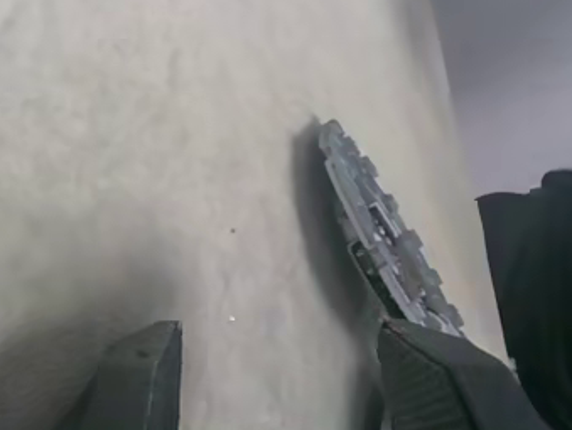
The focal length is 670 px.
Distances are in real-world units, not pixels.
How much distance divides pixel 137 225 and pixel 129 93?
2.5cm

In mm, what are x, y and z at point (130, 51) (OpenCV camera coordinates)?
(-28, -29, 121)

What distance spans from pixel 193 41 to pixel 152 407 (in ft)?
0.301

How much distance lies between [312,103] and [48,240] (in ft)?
0.444

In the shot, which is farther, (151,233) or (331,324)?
(331,324)

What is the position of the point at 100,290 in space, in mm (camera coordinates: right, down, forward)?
(-27, 11, 95)

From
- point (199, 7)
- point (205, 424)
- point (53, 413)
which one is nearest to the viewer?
point (53, 413)

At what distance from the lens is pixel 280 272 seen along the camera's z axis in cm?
15.4

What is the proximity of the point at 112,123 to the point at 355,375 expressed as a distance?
103 millimetres

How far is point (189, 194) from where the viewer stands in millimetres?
125

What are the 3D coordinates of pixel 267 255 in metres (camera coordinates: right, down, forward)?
(-0.004, 0.009, 0.149)

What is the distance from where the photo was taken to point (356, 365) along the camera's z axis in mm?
183

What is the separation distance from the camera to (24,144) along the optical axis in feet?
0.293

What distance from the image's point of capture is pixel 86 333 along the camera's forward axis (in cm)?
8.9

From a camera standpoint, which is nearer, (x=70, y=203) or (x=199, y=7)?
(x=70, y=203)

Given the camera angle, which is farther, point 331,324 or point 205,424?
point 331,324

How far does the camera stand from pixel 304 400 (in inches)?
5.72

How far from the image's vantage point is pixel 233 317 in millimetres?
128

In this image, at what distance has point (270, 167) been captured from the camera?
16.5 centimetres

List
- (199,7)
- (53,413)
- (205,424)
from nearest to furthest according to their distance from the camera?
(53,413)
(205,424)
(199,7)

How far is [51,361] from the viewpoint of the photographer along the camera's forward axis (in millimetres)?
81

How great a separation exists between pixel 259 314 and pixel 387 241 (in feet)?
0.223

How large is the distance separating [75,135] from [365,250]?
0.343ft
